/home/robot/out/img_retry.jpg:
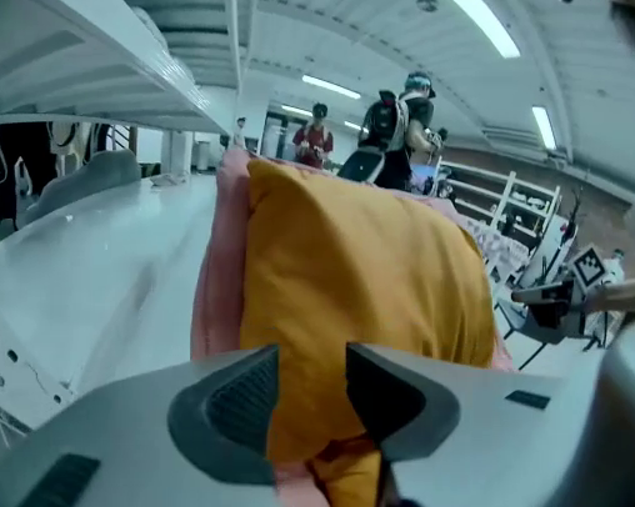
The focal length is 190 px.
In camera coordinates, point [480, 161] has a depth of 3.45 m.
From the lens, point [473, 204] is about 3.58 m away.
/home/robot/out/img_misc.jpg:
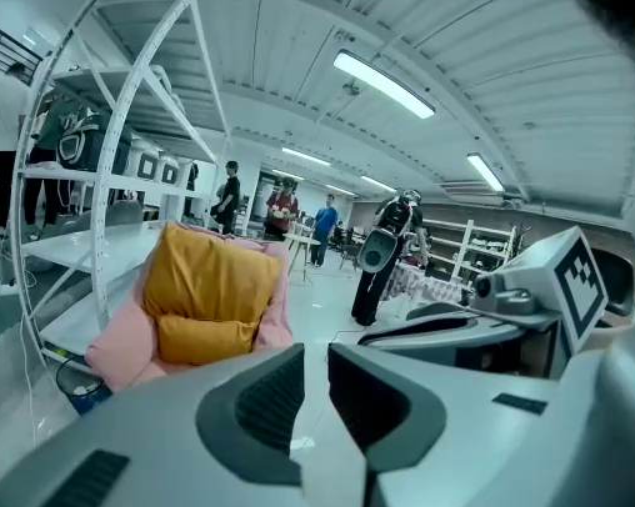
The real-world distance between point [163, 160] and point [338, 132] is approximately 2.85 m.
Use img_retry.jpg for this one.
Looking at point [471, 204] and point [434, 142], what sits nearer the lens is point [434, 142].
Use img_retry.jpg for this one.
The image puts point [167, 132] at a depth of 1.22 m.
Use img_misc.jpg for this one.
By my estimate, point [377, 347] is 0.11 m from the camera.
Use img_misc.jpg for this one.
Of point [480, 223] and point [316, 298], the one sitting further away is point [480, 223].
